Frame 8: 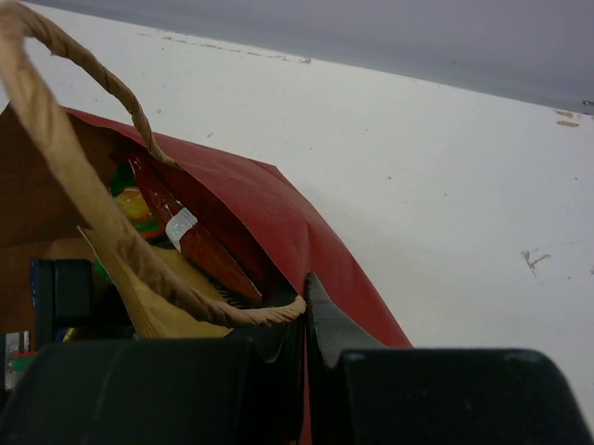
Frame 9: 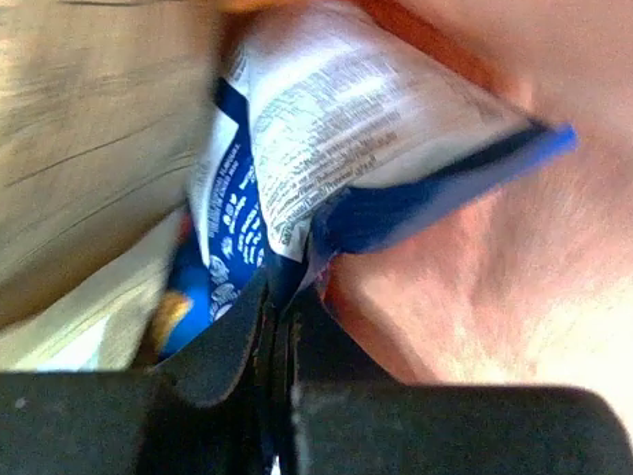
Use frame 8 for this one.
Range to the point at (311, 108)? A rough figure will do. The point at (311, 108) sits about 0.53 metres away.
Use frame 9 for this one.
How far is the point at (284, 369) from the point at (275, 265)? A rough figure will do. Just about 0.05 metres.
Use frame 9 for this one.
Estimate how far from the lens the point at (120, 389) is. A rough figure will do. Maybe 0.03 metres.
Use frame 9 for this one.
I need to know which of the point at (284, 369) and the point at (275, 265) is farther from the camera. The point at (275, 265) is the farther one.
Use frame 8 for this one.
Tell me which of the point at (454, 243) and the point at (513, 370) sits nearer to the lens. The point at (513, 370) is nearer the lens.
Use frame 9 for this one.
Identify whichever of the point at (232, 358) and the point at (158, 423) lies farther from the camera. The point at (232, 358) is farther.
